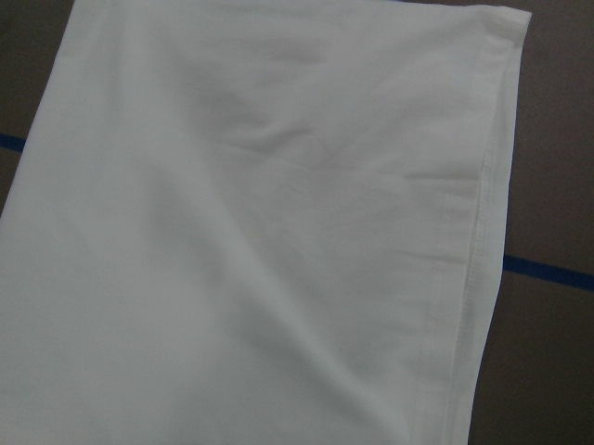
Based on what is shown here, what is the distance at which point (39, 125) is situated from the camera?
309mm

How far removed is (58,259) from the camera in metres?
0.29

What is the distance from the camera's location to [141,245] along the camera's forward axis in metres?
0.29

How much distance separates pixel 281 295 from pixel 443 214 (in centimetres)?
11.6

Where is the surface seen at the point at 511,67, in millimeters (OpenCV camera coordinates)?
(145, -105, 292)

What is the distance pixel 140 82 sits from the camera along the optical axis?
1.021 feet

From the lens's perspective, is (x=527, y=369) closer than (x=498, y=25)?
Yes

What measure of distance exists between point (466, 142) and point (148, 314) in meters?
0.24

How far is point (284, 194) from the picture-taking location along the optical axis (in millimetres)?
285

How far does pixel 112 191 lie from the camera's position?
0.29 m

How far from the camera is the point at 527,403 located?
0.26 metres

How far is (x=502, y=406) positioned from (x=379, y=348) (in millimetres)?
80

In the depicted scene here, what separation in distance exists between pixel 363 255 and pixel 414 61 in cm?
14.0

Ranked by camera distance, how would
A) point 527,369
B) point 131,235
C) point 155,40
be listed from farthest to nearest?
point 155,40 > point 131,235 > point 527,369

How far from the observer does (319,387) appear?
0.26m

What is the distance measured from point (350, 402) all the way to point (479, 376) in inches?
3.16

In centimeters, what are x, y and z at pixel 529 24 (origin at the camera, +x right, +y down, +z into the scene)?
(16.0, -13.6, 29.5)

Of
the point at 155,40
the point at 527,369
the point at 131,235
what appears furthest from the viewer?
the point at 155,40

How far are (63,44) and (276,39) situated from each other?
0.16m

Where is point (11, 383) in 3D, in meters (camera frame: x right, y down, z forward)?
(-0.187, 0.106, 0.278)

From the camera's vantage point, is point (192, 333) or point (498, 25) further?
point (498, 25)

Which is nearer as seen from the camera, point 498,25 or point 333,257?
point 333,257

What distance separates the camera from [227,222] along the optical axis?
285 millimetres
